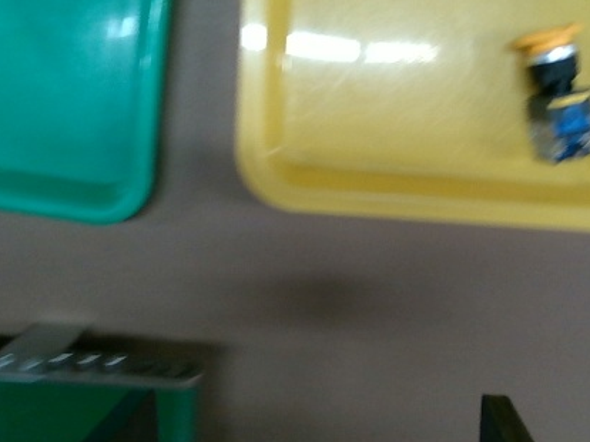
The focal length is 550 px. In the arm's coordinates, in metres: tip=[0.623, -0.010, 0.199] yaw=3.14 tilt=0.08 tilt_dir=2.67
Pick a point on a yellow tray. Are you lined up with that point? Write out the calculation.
Yellow tray: pixel (385, 120)
Spot straight below the gripper: (317, 251)
Gap right in the image ≈ 0.046 m
Gap up in the image ≈ 0.084 m
Image right, in the arm's axes = (cos(yaw), sin(yaw)) = (cos(3.14), sin(3.14)) = (-1.000, 0.002)
Image up, in the arm's axes = (-sin(yaw), cos(yaw)) = (-0.002, -1.000)
Move = gap right × image right + gap up × image up = 0.046 × (-1.000, 0.002) + 0.084 × (-0.002, -1.000) = (-0.046, -0.084) m
Target = tip + move = (0.623, -0.010) + (-0.046, -0.084) = (0.577, -0.094) m
Distance to move = √((-0.046)² + (-0.084)²) = 0.096 m
Lined up (within 0.02 m)? 0.096 ≥ 0.02, so no
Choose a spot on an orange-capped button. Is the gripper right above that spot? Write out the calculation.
Orange-capped button: pixel (555, 99)
Spot straight below the gripper: (317, 251)
Gap right in the image ≈ 0.142 m
Gap up in the image ≈ 0.095 m
Image right, in the arm's axes = (cos(yaw), sin(yaw)) = (cos(3.14), sin(3.14)) = (-1.000, 0.002)
Image up, in the arm's axes = (-sin(yaw), cos(yaw)) = (-0.002, -1.000)
Move = gap right × image right + gap up × image up = 0.142 × (-1.000, 0.002) + 0.095 × (-0.002, -1.000) = (-0.142, -0.095) m
Target = tip + move = (0.623, -0.010) + (-0.142, -0.095) = (0.481, -0.105) m
Distance to move = √((-0.142)² + (-0.095)²) = 0.171 m
Lined up (within 0.02 m)? 0.171 ≥ 0.02, so no
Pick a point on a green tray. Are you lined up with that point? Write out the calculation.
Green tray: pixel (27, 34)
Spot straight below the gripper: (317, 251)
Gap right in the image ≈ -0.167 m
Gap up in the image ≈ 0.139 m
Image right, in the arm's axes = (cos(yaw), sin(yaw)) = (cos(3.14), sin(3.14)) = (-1.000, 0.002)
Image up, in the arm's axes = (-sin(yaw), cos(yaw)) = (-0.002, -1.000)
Move = gap right × image right + gap up × image up = -0.167 × (-1.000, 0.002) + 0.139 × (-0.002, -1.000) = (0.167, -0.139) m
Target = tip + move = (0.623, -0.010) + (0.167, -0.139) = (0.790, -0.149) m
Distance to move = √(0.167² + (-0.139)²) = 0.217 m
Lined up (within 0.02 m)? 0.217 ≥ 0.02, so no
